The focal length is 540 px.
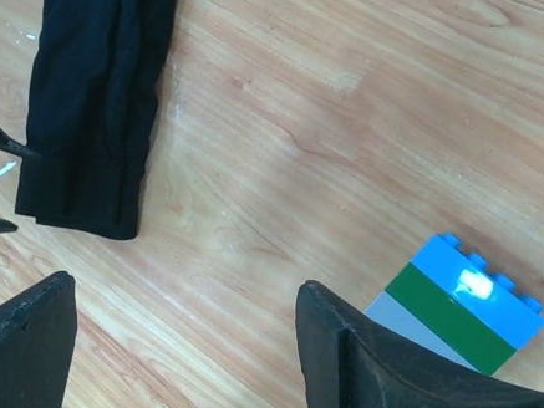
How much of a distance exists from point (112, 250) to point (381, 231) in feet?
0.592

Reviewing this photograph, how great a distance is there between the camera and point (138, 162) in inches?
13.79

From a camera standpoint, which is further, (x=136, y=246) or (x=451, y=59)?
(x=136, y=246)

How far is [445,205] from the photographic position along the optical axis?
30.8cm

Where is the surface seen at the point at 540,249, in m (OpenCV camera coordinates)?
(0.138, 0.024, 0.295)

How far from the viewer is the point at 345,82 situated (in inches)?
12.88

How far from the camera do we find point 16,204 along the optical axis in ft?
1.160

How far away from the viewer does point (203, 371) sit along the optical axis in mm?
340

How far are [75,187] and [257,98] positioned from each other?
135 mm

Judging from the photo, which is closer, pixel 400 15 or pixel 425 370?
pixel 425 370

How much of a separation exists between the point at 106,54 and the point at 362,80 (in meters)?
0.163

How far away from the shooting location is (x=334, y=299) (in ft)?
0.397

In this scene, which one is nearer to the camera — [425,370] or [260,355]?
[425,370]

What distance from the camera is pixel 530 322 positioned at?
0.870ft

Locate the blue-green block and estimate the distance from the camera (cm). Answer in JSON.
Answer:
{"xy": [462, 306], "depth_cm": 27.3}

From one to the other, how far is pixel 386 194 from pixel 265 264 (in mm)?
83

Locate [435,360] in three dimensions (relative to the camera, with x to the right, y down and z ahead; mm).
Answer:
(26, 25, 88)

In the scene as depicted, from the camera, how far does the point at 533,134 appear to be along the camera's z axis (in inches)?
11.78
